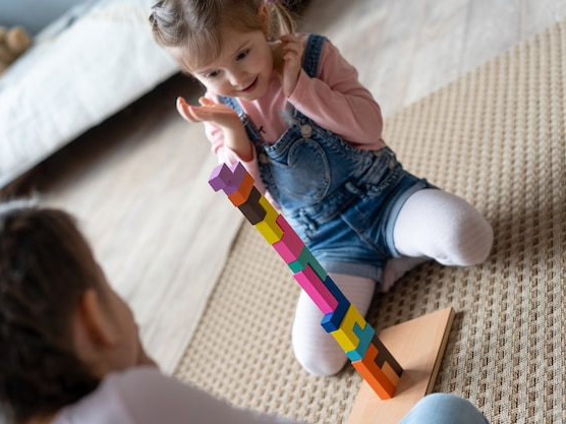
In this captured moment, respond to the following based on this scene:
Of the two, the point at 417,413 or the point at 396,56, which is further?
the point at 396,56

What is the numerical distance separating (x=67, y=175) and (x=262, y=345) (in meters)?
1.31

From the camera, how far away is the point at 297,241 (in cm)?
88

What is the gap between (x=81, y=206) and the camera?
2.09 metres

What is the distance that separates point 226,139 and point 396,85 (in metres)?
0.71

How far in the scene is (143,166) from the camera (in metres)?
2.08

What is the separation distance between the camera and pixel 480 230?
40.6 inches

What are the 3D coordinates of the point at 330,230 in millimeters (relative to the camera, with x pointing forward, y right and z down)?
(1149, 77, 30)

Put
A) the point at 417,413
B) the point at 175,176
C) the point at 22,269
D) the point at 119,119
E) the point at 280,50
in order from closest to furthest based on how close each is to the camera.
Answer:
the point at 22,269 < the point at 417,413 < the point at 280,50 < the point at 175,176 < the point at 119,119

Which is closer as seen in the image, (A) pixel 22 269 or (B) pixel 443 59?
(A) pixel 22 269

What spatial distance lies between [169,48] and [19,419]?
597 mm

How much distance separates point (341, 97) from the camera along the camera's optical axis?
1.06 m

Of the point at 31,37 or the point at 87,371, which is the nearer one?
the point at 87,371

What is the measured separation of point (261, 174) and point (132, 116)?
4.51 ft

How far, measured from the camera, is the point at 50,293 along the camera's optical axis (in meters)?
0.55

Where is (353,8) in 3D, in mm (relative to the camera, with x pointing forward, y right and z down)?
(2087, 210, -604)

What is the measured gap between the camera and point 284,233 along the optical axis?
87 centimetres

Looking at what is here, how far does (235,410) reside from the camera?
59 centimetres

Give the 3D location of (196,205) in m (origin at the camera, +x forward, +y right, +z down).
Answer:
(1.75, -0.21, -0.02)

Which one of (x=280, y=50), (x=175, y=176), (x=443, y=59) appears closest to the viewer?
(x=280, y=50)

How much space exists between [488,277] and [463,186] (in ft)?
0.79

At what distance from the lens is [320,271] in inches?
35.3

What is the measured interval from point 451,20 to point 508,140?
555mm
